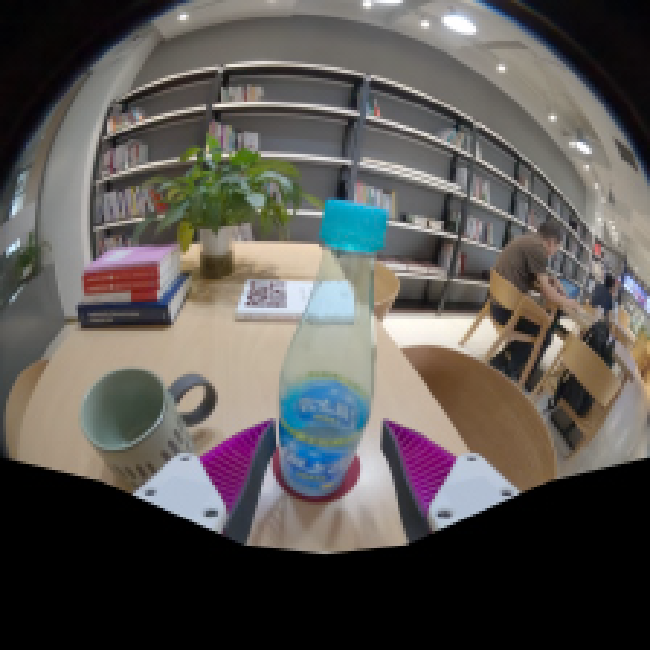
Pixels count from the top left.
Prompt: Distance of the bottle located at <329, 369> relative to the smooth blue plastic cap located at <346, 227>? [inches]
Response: About 2.7 in.

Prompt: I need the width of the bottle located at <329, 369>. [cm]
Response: Around 4.4 cm across.

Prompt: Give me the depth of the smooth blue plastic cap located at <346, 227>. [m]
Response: The camera is 0.102 m from the smooth blue plastic cap located at <346, 227>.

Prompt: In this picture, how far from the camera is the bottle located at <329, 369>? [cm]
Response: The depth is 12.7 cm.

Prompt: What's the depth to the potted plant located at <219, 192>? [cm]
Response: Around 43.2 cm.

